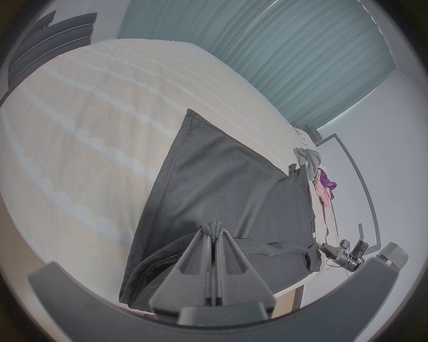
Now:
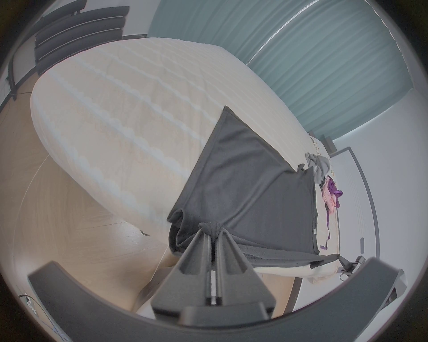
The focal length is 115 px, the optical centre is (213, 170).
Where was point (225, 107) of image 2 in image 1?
[189, 110]
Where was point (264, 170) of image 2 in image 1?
[252, 193]
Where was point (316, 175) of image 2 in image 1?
[309, 172]
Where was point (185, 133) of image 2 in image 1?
[122, 169]
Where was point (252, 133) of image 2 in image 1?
[231, 141]
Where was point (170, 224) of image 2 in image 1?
[126, 304]
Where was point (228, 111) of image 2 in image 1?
[193, 116]
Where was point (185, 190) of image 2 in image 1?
[131, 264]
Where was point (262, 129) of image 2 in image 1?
[243, 131]
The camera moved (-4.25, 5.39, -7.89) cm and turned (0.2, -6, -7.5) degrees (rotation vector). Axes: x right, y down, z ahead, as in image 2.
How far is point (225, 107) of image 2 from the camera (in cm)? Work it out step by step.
In image 1: (189, 110)
Lens distortion: too large to triangulate
Depth ≈ 29.0 cm
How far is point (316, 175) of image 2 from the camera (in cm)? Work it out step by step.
In image 1: (309, 172)
Lens distortion: too large to triangulate
Depth ≈ 52.4 cm
